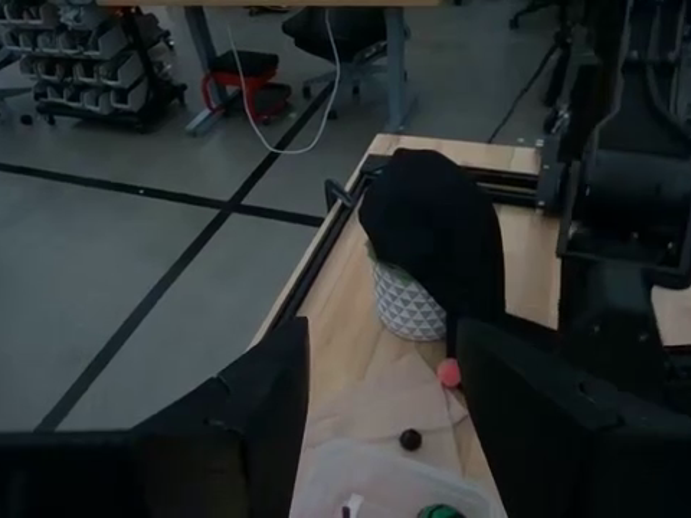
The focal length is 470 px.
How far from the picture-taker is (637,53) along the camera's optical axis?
1.141 feet

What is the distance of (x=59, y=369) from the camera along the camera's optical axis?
1.733 metres

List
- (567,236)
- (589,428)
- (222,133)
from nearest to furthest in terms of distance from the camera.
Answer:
(589,428) < (567,236) < (222,133)

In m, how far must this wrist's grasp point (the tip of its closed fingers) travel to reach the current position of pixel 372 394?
0.491

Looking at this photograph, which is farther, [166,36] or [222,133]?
[166,36]

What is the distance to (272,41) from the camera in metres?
3.941

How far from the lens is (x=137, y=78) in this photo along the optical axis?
3.047 metres

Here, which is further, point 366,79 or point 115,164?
point 366,79

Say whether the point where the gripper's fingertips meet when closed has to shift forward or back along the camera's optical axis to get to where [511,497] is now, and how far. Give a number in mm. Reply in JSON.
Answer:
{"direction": "back", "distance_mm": 29}

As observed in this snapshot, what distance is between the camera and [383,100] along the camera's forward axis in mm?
3068

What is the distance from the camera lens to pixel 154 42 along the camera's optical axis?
3.190m

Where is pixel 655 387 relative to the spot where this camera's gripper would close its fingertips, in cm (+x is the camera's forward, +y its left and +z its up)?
(16.6, -17.6, -5.7)

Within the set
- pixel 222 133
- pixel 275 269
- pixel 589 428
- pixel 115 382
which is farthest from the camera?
pixel 222 133

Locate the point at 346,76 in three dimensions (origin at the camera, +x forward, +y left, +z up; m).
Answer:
(3.188, -0.004, 1.244)

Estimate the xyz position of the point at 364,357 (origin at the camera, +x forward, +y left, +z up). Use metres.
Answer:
(0.632, -0.026, -0.134)

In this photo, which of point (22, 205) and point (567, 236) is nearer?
point (567, 236)

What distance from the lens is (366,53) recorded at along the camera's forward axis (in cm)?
296.6

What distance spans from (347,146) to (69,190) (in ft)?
5.303

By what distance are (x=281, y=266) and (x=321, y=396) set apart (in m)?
1.471

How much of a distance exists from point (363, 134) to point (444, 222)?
2368 millimetres

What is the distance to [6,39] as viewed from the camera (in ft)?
9.958

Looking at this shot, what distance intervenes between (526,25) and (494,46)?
508 mm

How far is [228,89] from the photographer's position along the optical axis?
3275 millimetres

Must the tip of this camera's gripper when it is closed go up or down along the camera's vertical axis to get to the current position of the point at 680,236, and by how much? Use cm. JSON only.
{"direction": "up", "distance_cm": 3.5}

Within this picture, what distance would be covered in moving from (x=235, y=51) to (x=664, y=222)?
333.0 cm

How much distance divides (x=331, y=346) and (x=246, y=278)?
1.406 metres

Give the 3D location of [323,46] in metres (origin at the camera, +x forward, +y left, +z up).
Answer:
(2.758, 0.133, 1.256)
